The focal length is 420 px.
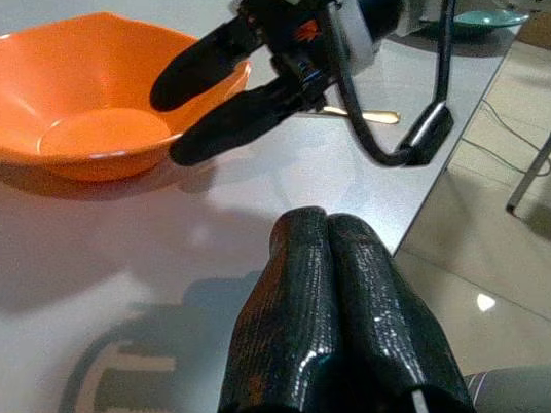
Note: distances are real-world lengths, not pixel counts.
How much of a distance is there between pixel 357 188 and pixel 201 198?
104 millimetres

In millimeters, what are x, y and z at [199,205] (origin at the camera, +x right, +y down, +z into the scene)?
(-46, 0, 257)

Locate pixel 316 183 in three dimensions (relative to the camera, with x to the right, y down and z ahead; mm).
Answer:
(27, -16, 283)

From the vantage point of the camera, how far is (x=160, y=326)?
19.5 cm

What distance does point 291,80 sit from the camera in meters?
0.19

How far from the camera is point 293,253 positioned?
0.07 m

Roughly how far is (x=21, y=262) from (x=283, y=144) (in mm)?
182

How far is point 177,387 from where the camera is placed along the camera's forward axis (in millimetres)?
176

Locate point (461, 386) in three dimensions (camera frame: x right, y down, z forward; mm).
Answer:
(27, 26, 61)

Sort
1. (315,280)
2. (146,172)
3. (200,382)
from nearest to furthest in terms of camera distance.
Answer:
(315,280) → (200,382) → (146,172)

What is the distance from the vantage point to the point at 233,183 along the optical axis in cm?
27.5

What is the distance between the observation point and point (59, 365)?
0.18m

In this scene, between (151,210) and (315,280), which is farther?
(151,210)

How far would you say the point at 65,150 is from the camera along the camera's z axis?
29.0cm

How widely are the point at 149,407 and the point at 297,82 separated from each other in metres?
0.15

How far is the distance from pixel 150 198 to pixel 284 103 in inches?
4.29

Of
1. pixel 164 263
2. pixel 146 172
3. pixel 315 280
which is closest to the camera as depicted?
pixel 315 280

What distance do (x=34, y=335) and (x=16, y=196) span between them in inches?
3.90

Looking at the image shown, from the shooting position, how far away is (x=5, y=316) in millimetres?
193

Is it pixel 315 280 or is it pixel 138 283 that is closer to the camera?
pixel 315 280

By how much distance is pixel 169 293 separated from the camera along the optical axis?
8.23 inches

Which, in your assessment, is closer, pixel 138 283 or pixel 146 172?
pixel 138 283

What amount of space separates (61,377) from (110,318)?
1.18 inches
